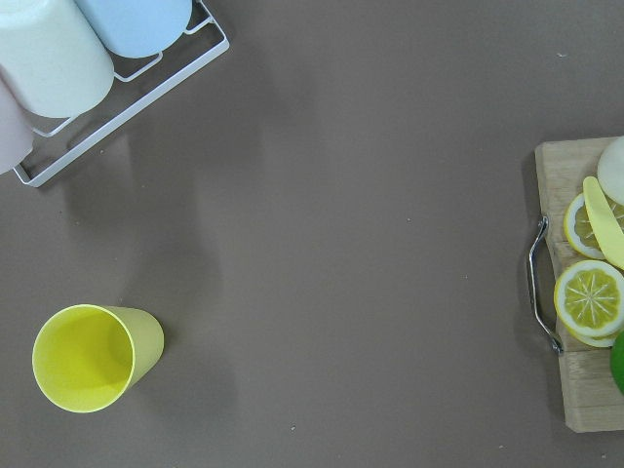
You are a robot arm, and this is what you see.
Determine whether the yellow cup at (87, 355) is positioned farther from the camera than point (17, 84).
yes
What's the depth of point (45, 347) in this frame? In centimeters, please. Round it. Spell it out.
thirty-three centimetres
What is the depth value of point (418, 276)? In centimeters, please. Round it. Spell it out.
thirty-nine centimetres
Let me know the depth of point (105, 409). In centimeters, please. Round it. Spell it out.
forty centimetres
